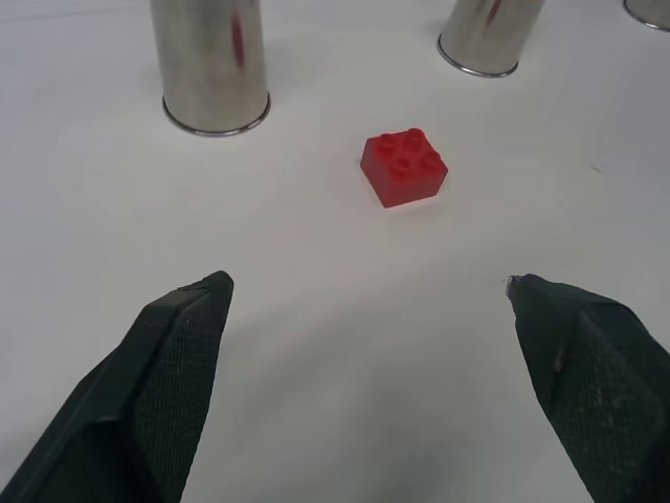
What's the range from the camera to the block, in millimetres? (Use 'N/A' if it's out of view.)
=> 201
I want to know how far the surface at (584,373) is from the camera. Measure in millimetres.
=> 69
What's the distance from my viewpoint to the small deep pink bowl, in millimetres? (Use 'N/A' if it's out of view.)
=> N/A
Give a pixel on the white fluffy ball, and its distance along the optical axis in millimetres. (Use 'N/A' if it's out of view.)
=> N/A
